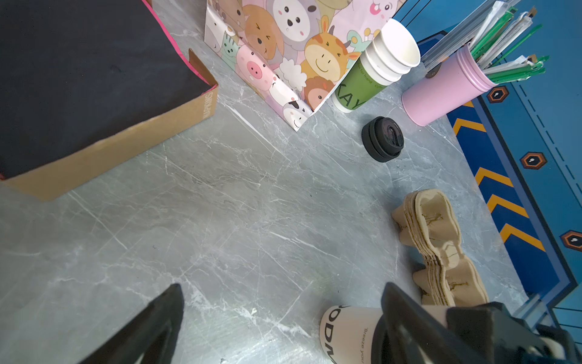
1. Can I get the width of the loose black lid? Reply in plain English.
0.089 metres or so.
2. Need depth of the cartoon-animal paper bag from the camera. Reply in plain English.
0.264 metres from the camera.
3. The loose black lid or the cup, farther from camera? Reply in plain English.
Farther: the loose black lid
